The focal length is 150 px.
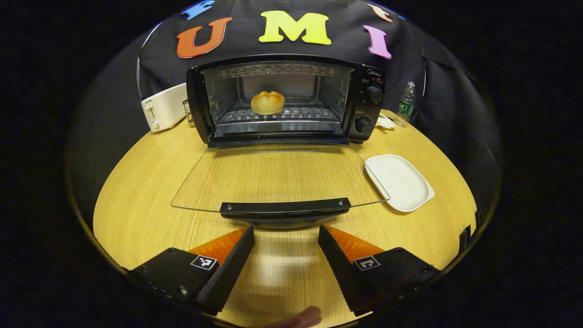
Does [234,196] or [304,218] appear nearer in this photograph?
[304,218]

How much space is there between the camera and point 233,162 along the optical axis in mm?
233

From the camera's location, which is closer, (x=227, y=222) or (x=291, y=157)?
(x=227, y=222)

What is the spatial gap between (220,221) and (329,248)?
0.13m

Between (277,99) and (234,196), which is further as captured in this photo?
(277,99)

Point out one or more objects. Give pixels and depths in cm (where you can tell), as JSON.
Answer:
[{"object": "water bottle", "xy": [406, 104]}, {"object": "white plate", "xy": [401, 182], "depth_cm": 20.1}, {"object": "wooden table", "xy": [136, 200]}, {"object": "electric oven", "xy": [285, 103]}, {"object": "white toaster", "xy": [164, 108]}, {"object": "dark handle", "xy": [285, 211], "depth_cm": 13.0}]

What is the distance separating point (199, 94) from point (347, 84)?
243mm

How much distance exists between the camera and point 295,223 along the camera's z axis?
137 mm

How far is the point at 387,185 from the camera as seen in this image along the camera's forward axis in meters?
0.20

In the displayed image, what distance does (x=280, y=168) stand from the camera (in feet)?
0.74

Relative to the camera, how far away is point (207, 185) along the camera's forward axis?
19.4cm

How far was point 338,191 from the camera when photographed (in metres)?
0.19

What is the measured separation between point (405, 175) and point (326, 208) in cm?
20.5

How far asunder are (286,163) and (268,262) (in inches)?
6.48

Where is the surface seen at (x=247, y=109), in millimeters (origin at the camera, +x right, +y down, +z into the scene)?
(-97, -150, 301)

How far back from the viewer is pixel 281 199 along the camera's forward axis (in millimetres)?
182

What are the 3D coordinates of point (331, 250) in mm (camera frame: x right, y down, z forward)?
(36, 82, 102)

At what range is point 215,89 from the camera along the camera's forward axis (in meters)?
0.20
